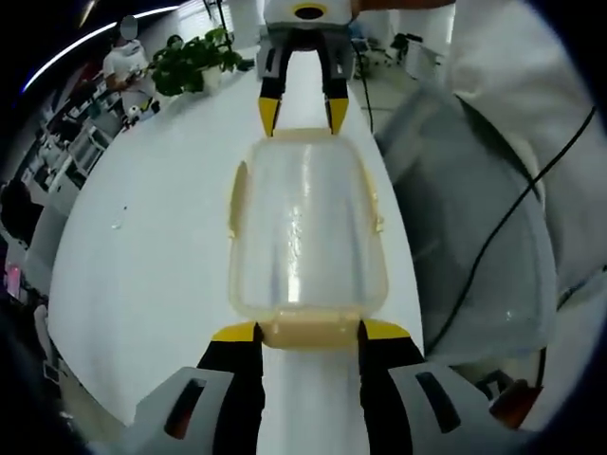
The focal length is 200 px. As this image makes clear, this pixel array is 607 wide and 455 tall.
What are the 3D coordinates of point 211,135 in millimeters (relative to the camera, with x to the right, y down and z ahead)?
(-243, -234, 427)

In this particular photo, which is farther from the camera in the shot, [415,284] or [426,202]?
[426,202]

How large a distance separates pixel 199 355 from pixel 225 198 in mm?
254

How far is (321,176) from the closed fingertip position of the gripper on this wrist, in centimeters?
14.7

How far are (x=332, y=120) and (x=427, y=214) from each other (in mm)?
209

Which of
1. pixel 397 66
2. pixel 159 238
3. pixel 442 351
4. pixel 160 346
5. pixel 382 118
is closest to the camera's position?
pixel 442 351

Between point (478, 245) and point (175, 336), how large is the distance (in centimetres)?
43.4

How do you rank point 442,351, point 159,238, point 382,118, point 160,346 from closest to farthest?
point 442,351 → point 160,346 → point 159,238 → point 382,118

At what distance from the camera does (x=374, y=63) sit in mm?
2831

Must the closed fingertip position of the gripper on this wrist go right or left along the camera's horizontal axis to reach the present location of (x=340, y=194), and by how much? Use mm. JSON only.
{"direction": "right", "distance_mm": 36}

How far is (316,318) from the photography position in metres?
0.113

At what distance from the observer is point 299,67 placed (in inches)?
25.77

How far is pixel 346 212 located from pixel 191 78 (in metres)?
0.761

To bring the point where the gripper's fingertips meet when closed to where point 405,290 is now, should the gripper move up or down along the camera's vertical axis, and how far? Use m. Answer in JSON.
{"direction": "down", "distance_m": 0.033}

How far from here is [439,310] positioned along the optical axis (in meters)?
0.217

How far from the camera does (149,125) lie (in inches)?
21.85

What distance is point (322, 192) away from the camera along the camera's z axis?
21.3 centimetres

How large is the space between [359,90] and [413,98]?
2286mm

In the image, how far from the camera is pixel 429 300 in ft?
0.773

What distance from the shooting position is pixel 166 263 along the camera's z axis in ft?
0.883

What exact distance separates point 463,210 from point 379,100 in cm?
238.4

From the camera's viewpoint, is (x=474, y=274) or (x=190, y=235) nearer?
(x=474, y=274)

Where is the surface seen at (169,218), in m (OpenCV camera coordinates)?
(-0.260, -0.018, 0.311)

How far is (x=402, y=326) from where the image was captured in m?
0.215

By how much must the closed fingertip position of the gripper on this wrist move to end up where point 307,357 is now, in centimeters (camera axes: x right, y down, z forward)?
(0.2, 10.4, 8.0)

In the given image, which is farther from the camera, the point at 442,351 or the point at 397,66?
the point at 397,66

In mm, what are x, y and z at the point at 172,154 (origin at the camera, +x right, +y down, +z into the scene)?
(-353, -189, 409)
